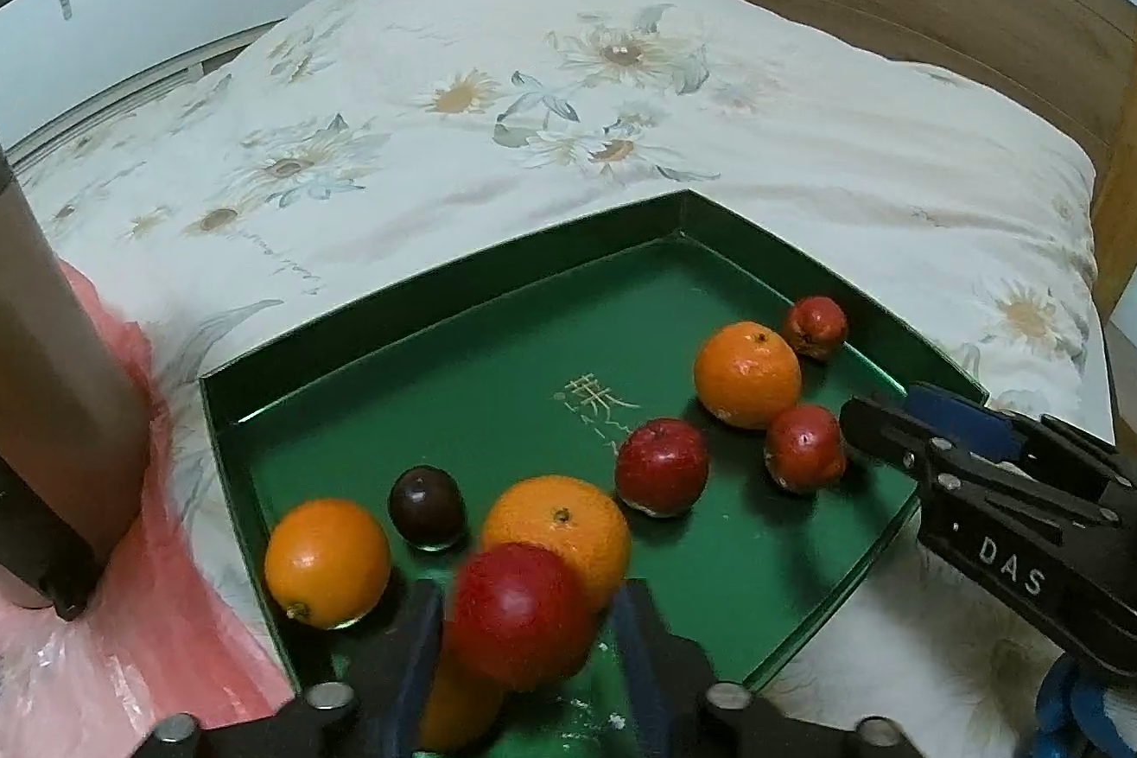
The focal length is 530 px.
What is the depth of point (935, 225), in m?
0.299
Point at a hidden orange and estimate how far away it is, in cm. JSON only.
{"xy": [458, 703], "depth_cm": 12.2}
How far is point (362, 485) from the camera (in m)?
0.200
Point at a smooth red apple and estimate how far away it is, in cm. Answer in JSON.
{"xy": [523, 613], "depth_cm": 10.2}
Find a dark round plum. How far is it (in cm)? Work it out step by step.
Location: (427, 504)
Edges: (423, 465), (429, 554)
Size in the image = sqrt((429 - 423)^2 + (554 - 465)^2) = 89 px
Real size: about 3.0 cm
Distance = focal length * real size / size in the image = 530 * 3.0 / 89 = 17.9 cm
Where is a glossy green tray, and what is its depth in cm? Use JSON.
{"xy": [435, 289], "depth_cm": 24.7}
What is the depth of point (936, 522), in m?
0.104
